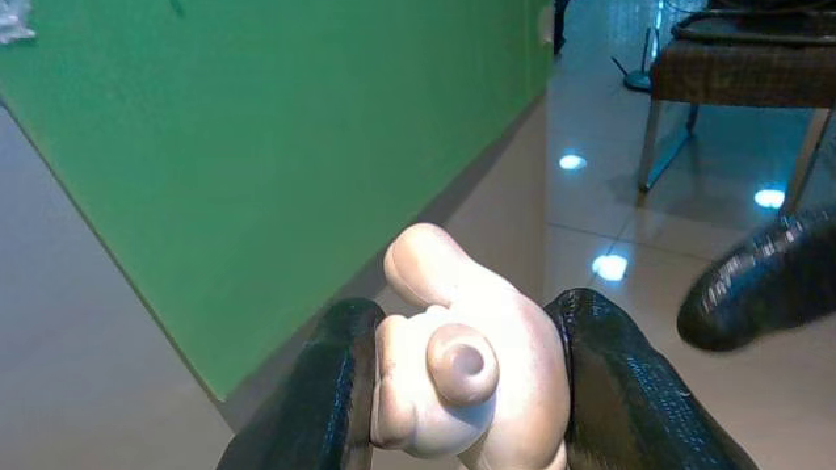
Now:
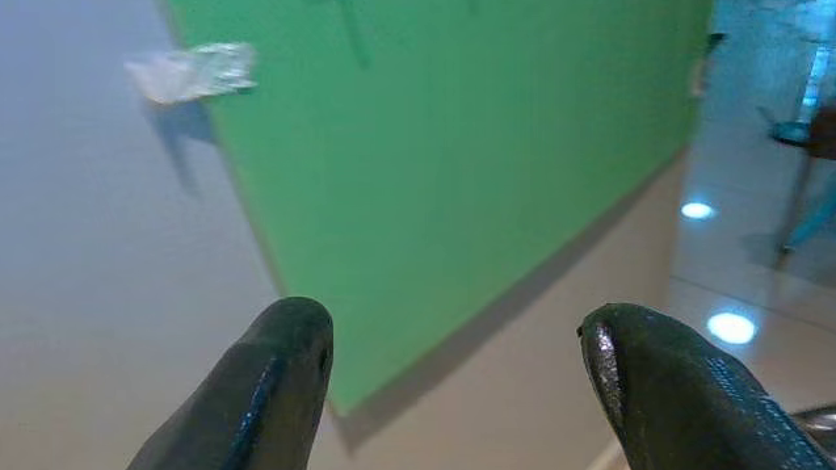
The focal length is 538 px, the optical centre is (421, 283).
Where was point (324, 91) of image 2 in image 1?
[135, 43]
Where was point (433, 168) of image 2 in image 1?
[281, 126]
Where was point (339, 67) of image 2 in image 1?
[149, 15]
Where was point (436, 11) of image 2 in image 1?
out of view
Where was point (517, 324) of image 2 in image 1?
hidden
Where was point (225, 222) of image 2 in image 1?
[35, 201]
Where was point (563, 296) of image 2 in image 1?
hidden
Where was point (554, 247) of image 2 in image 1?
[426, 202]
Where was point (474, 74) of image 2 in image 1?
[312, 22]
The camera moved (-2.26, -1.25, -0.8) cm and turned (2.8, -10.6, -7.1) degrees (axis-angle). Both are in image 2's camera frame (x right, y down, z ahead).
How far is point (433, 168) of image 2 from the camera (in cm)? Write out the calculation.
In image 1: (281, 126)
Lens distortion: small
Corrected for the turn = (281, 126) rotated by (-2.8, 10.6, 7.1) degrees = (402, 149)
Disparity in x = 402 - 433 = -31 px
Pixels from centre = 402 - 421 = -19 px
Depth = (focal length · move right - pixels from centre · move ahead) / disparity = (538 · (-2.26) - (-19) · (-0.8)) / (-31) = (-1215.88 - 15.2) / (-31) = -1231.08 / (-31) = 39.7 cm
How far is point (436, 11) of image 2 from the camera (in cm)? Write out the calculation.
In image 1: out of view, so can't triangulate
Estimated depth ≈ 34.7 cm
